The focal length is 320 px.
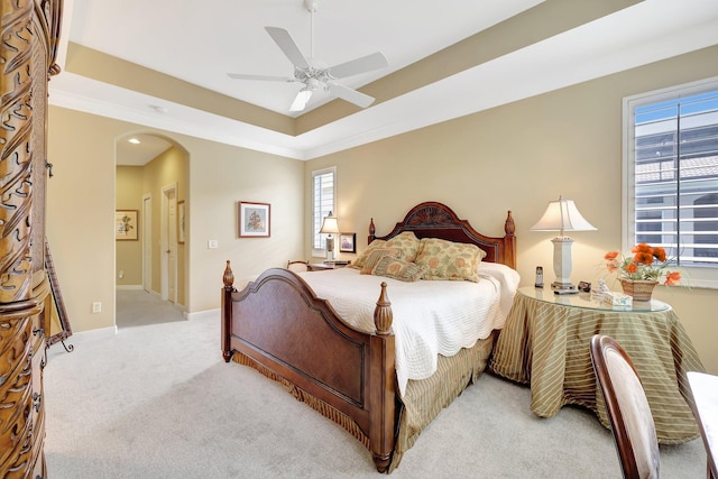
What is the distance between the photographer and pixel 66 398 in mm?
2346

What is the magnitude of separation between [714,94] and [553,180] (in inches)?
44.1

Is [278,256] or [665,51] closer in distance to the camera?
[665,51]

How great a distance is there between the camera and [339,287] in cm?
246

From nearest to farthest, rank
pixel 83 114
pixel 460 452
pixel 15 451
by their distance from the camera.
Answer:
1. pixel 15 451
2. pixel 460 452
3. pixel 83 114

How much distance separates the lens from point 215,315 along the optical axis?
15.2 ft

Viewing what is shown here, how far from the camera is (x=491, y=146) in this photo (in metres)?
3.39

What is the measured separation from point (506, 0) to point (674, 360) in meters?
2.75

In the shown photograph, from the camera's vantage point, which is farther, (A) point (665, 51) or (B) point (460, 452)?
(A) point (665, 51)

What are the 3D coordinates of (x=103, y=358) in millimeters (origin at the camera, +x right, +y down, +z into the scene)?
(-2513, 1171, 3107)

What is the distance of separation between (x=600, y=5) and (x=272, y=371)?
3597 millimetres

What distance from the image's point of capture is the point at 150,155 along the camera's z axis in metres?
6.07

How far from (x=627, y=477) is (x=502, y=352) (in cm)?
204

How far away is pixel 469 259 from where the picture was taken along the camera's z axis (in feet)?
9.77

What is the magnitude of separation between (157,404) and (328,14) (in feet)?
10.7

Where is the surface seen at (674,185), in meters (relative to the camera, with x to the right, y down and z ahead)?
(2.41, -0.41, 2.41)

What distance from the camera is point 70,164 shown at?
348 cm

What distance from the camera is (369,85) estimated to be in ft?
12.1

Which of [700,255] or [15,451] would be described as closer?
[15,451]

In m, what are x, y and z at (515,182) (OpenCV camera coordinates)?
(1.60, -0.58, 3.23)

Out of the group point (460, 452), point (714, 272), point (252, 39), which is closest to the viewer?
point (460, 452)

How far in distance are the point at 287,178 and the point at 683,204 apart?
489 cm

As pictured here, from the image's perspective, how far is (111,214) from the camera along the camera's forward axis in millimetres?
3775
